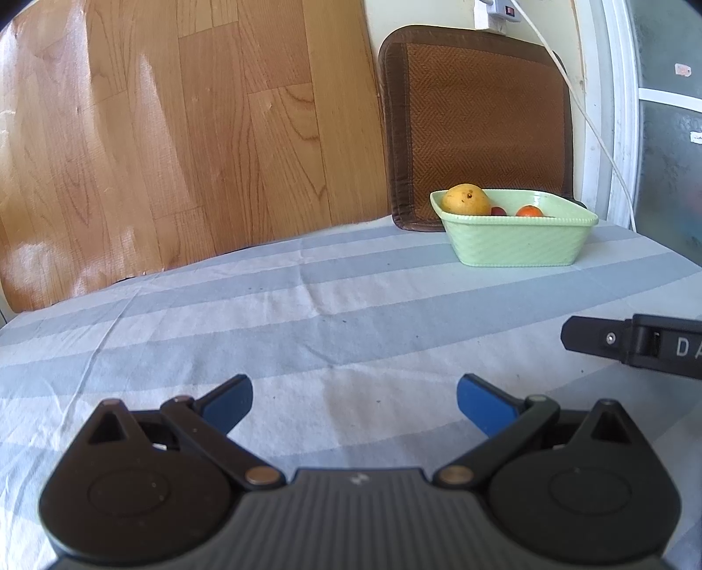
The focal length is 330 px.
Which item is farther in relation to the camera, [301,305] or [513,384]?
[301,305]

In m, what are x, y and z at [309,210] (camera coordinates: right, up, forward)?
(-0.073, 0.136, 0.469)

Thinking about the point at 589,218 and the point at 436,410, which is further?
the point at 589,218

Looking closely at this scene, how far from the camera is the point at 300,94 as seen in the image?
38.0 centimetres

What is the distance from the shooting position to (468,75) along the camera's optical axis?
38.3 centimetres

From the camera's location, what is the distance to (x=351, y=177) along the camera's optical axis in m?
0.455

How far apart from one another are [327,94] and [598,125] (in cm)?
52.5

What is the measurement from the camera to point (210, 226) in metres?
0.437

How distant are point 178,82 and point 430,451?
50.8 cm

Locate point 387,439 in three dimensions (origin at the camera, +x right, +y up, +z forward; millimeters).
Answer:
(14, -69, 153)

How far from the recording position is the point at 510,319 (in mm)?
227

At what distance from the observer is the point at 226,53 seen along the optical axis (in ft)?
1.065

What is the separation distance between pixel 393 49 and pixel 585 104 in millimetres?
432

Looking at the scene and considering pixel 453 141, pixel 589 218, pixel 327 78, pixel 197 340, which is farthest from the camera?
pixel 453 141

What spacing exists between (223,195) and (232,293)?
0.192 meters

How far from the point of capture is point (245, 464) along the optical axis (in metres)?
0.063

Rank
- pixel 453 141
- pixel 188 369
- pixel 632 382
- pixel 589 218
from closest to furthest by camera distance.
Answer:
1. pixel 632 382
2. pixel 188 369
3. pixel 589 218
4. pixel 453 141

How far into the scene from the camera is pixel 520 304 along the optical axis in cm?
24.3

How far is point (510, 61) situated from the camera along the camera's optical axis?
37.6 cm

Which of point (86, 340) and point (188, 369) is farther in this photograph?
point (86, 340)

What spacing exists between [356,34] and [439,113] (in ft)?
0.565

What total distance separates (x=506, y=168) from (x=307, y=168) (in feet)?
1.074

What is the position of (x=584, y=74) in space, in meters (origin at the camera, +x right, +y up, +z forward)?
(0.455, 0.460, 0.418)
